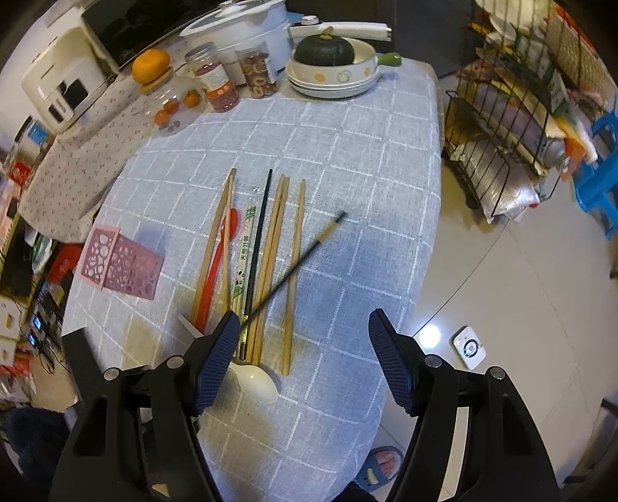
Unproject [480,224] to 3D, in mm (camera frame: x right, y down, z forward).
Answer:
(460, -81, 495)

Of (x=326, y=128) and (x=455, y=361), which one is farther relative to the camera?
(x=455, y=361)

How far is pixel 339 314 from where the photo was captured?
245 millimetres

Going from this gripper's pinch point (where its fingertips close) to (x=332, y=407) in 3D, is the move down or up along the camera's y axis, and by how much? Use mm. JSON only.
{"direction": "down", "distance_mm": 124}

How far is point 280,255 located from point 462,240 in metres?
0.470

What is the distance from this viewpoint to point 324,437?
0.660 ft

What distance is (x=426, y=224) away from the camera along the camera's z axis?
26.0 cm

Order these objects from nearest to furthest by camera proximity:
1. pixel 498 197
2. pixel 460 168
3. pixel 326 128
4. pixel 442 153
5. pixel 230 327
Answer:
pixel 230 327 < pixel 326 128 < pixel 498 197 < pixel 460 168 < pixel 442 153

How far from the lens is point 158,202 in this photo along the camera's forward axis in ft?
1.117

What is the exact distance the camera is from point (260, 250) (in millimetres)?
283

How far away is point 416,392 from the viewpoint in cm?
6.1

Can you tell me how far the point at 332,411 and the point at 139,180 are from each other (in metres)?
0.503

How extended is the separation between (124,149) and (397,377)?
821mm

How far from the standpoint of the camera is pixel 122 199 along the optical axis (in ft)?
1.206

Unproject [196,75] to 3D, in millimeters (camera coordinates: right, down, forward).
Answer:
(-192, -319, 300)

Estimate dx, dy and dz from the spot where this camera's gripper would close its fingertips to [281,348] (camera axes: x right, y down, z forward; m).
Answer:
(-0.027, 0.064, 0.114)

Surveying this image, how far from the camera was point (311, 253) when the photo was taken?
0.272 metres

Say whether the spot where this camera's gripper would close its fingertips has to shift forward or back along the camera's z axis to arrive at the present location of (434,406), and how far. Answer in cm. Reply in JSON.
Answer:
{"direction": "back", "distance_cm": 7.7}

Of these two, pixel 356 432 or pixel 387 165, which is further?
pixel 387 165

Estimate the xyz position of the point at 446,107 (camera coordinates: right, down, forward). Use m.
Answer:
(0.357, -0.371, 0.434)

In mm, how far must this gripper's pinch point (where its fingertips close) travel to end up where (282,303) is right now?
133

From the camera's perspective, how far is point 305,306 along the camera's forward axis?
25.4 cm

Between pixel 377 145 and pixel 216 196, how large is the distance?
24.6 centimetres

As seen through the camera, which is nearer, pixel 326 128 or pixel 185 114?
pixel 326 128

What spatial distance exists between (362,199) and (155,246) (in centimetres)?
30.8

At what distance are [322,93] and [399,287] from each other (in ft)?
1.069

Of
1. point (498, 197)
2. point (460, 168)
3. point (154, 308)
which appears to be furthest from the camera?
point (460, 168)
